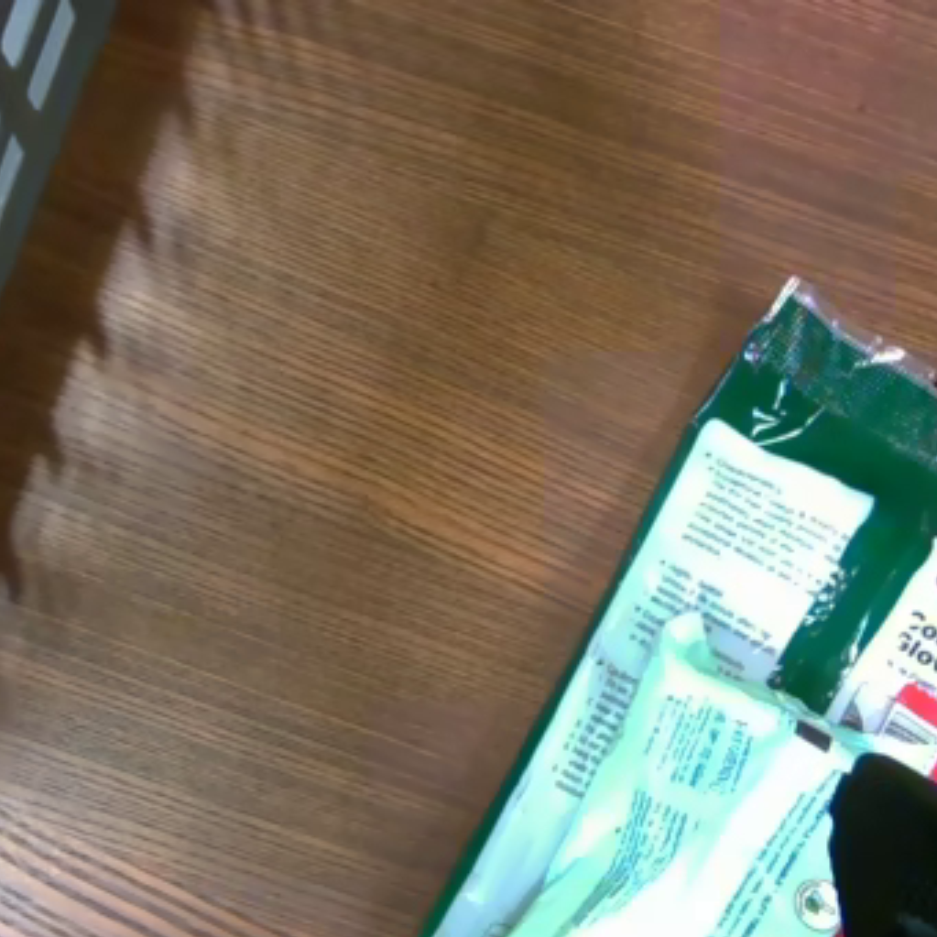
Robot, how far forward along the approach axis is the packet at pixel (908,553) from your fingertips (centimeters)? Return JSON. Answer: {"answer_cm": 14.9}
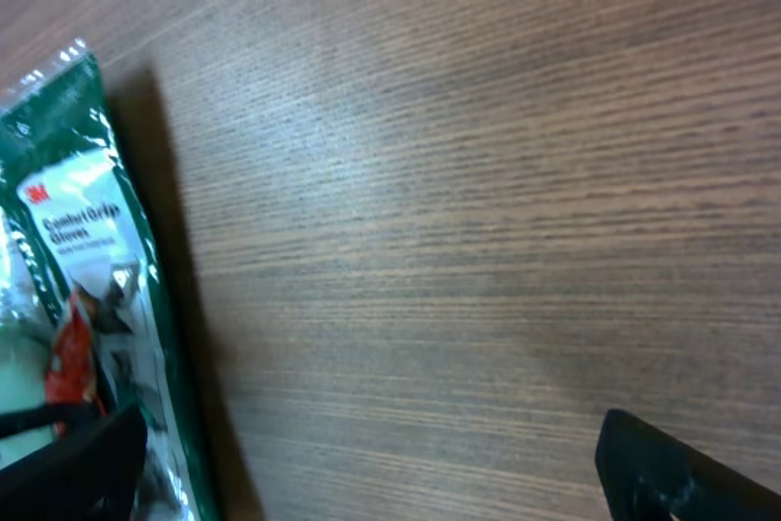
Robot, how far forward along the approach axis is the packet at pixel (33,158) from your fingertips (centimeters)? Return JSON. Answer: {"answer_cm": 14.6}
